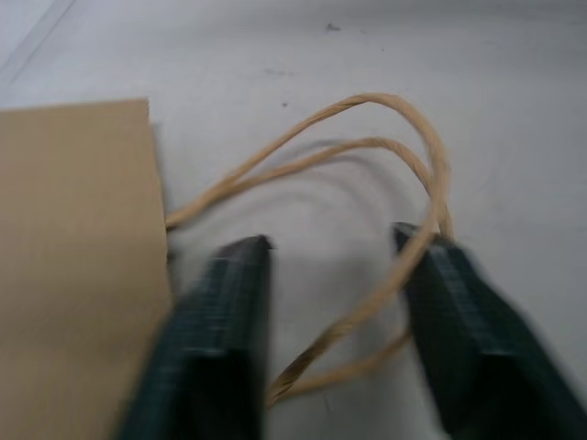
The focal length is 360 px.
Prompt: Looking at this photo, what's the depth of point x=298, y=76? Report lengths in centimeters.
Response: Its depth is about 15.6 cm.

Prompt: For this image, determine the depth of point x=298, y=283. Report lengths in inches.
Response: Depth: 4.4 in.

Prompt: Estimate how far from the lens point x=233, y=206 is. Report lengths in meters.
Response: The depth is 0.129 m.

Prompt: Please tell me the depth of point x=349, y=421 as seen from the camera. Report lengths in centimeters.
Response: Roughly 8.8 cm.

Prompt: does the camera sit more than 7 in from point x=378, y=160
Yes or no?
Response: No

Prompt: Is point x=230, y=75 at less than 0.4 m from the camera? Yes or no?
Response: Yes

